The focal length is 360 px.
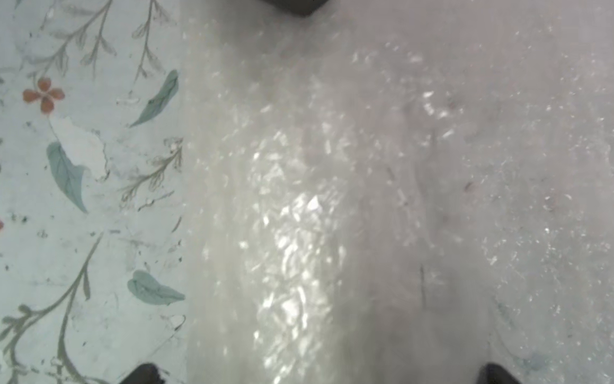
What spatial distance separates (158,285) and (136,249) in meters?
0.018

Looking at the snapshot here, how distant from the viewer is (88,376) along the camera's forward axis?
5.72 inches

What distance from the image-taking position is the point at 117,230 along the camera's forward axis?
0.160 metres

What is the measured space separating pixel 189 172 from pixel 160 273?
46mm

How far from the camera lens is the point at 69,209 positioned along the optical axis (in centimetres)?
15.6

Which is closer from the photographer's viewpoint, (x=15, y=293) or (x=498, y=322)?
(x=15, y=293)

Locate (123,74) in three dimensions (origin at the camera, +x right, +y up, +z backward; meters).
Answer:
(-0.089, 0.053, -0.175)

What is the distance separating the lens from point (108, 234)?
0.158 meters

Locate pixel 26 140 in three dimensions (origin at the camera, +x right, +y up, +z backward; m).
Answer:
(-0.120, 0.021, -0.156)

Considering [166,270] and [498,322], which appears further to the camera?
[498,322]

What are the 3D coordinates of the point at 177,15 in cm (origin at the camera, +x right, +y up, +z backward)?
(-6.9, 8.8, -19.0)

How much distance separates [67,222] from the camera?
0.154 meters

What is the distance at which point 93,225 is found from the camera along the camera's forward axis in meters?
0.157

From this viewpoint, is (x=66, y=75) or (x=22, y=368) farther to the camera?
(x=66, y=75)

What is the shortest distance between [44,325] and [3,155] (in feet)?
0.222

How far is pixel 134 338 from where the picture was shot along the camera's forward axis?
0.501 ft

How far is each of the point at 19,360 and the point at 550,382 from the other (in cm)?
27.4

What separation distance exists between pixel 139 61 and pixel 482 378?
240 millimetres

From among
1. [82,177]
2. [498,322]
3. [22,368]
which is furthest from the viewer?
[498,322]

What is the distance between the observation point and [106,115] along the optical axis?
0.169 metres

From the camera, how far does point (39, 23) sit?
0.168m

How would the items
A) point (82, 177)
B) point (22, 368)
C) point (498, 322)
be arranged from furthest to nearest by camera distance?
point (498, 322) → point (82, 177) → point (22, 368)

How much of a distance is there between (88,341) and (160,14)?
0.489ft
